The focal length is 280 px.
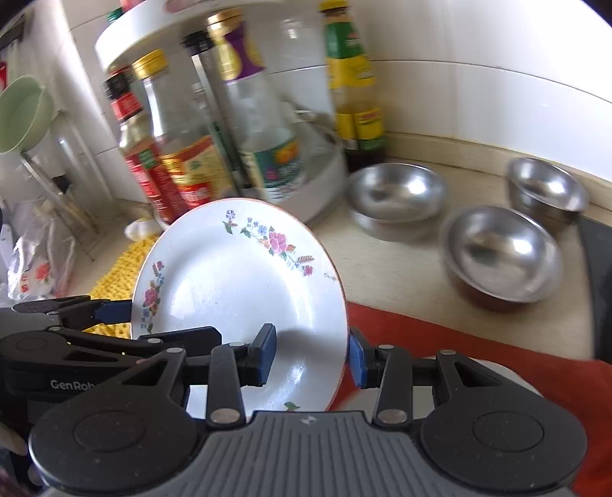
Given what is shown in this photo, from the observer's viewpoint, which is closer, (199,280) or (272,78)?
(199,280)

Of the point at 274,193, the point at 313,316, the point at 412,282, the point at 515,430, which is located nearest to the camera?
the point at 515,430

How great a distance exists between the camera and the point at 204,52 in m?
0.273

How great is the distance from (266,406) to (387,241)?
0.209 meters

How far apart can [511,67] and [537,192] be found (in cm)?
17.4

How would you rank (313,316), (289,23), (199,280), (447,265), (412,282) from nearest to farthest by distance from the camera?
(313,316) → (199,280) → (447,265) → (412,282) → (289,23)

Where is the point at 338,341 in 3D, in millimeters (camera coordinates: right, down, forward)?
(15, 36, 130)

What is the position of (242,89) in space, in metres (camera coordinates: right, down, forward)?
(-0.062, -0.166, 0.230)

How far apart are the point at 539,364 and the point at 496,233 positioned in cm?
12.9

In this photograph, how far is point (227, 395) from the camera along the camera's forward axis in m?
0.064

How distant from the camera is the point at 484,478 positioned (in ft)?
0.108

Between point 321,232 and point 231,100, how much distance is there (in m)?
0.185

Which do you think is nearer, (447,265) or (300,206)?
(447,265)

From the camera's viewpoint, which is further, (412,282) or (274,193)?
(274,193)

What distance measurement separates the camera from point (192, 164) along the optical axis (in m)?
0.262

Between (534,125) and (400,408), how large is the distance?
0.432m

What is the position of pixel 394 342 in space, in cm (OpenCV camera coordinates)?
(7.2, 6.4, 22.2)

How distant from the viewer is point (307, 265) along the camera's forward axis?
0.149 metres

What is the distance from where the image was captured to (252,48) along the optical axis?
0.206 metres

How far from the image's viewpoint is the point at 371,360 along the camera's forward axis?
0.096 meters

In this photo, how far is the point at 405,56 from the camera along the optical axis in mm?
311

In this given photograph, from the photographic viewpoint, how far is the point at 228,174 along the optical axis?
29.7 cm

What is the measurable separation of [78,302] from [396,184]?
343mm
